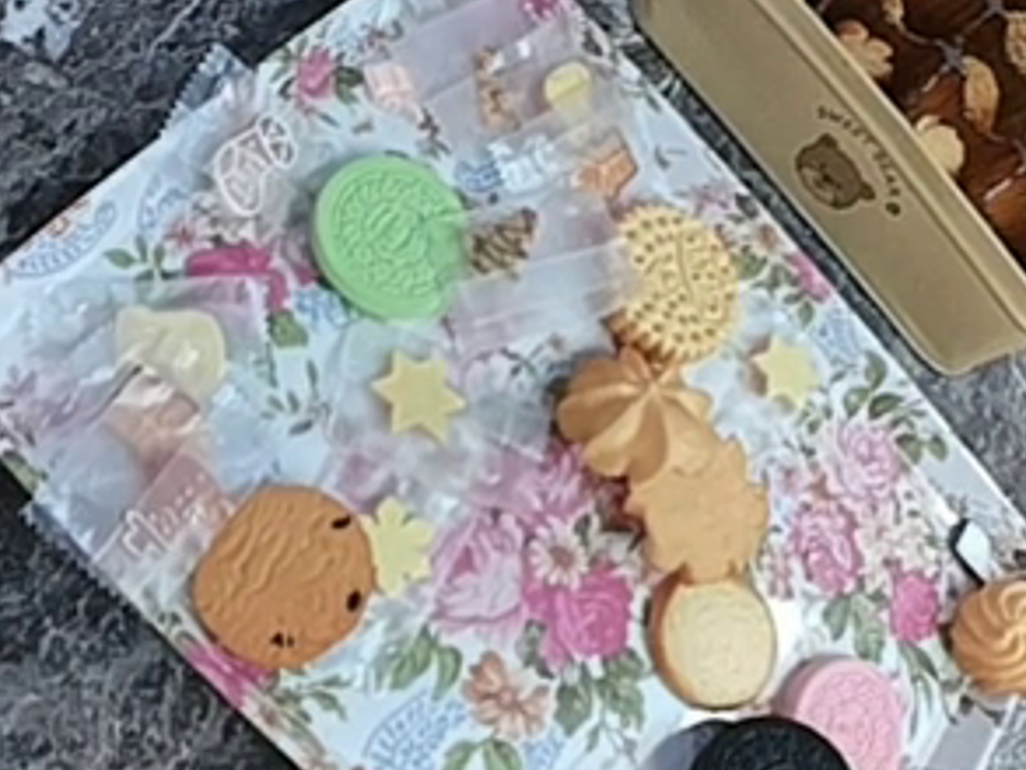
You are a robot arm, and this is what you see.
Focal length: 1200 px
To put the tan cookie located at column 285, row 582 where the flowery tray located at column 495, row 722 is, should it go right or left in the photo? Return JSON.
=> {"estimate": "right"}
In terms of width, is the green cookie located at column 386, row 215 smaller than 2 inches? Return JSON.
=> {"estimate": true}
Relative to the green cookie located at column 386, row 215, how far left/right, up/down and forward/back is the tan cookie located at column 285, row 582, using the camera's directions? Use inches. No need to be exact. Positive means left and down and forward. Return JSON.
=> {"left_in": 1, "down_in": 3, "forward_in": -2}
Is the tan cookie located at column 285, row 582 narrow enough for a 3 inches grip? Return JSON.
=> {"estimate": true}
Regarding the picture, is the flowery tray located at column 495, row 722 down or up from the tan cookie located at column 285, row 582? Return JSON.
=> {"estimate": "down"}
